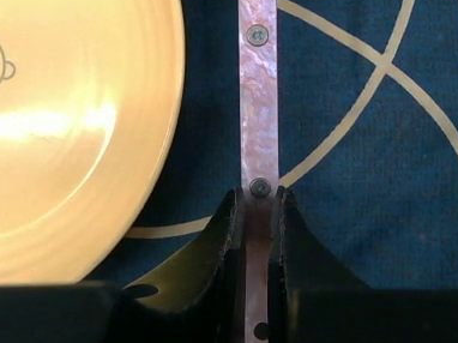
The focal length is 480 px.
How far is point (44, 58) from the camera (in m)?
0.186
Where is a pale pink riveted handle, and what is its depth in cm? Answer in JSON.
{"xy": [258, 26], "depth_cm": 14.1}
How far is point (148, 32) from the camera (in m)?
0.180
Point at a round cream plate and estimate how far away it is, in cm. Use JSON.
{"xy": [40, 40], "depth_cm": 18.6}
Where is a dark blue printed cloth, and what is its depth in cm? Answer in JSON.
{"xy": [431, 72], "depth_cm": 18.0}
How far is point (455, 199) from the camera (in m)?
0.179
